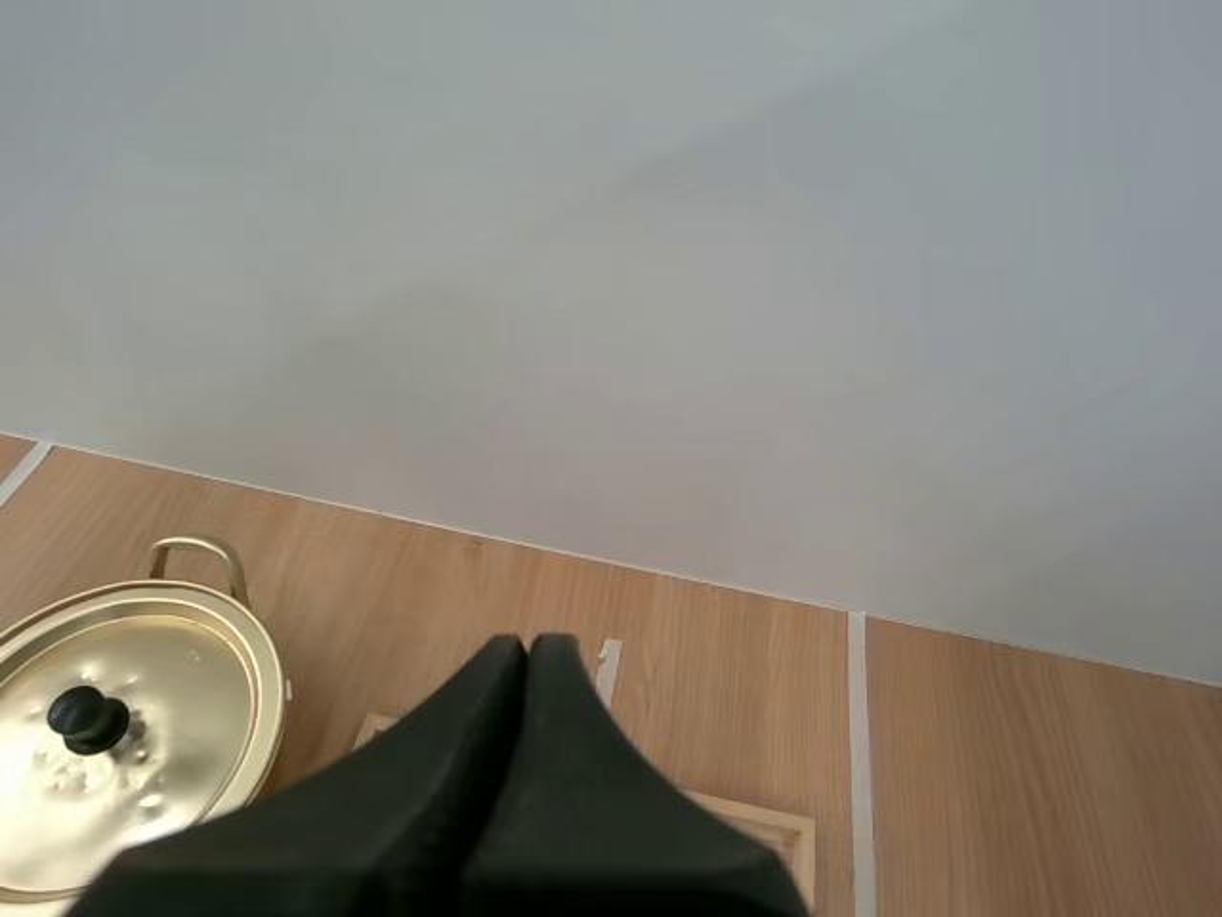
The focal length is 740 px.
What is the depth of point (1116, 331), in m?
0.32
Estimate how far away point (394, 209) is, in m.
0.34
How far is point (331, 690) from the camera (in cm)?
45.7
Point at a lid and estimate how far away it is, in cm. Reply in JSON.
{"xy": [142, 688], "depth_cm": 37.4}
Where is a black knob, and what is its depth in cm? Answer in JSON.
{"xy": [90, 721], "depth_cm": 33.8}
